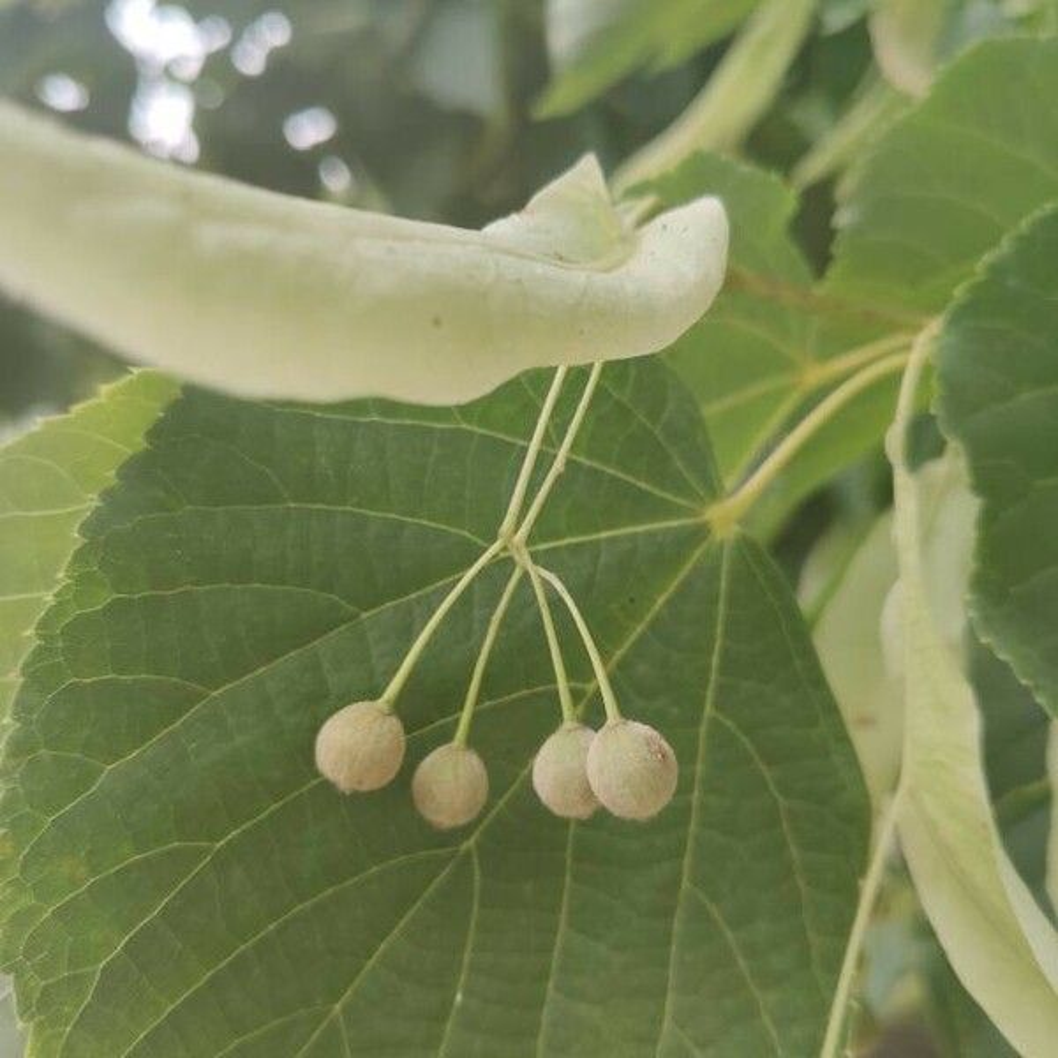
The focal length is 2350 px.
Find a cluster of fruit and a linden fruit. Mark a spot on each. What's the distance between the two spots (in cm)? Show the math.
Cluster of fruit: pixel (464, 780), depth ≈ 18.4 cm
Linden fruit: pixel (632, 769), depth ≈ 17.6 cm
Difference in the image plane ≈ 1.3 cm
Depth difference = 18.4 - 17.6 = 0.8 cm
Distance = sqrt(difference in the image plane^2 + depth difference^2) = sqrt(1.3^2 + 0.8^2) = 1.5 cm
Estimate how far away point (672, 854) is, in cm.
19.8
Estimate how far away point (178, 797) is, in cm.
18.9
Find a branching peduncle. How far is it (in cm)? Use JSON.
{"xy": [517, 554], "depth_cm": 18.6}
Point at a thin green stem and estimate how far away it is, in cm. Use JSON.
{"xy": [797, 441], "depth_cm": 21.0}
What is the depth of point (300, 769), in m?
0.190
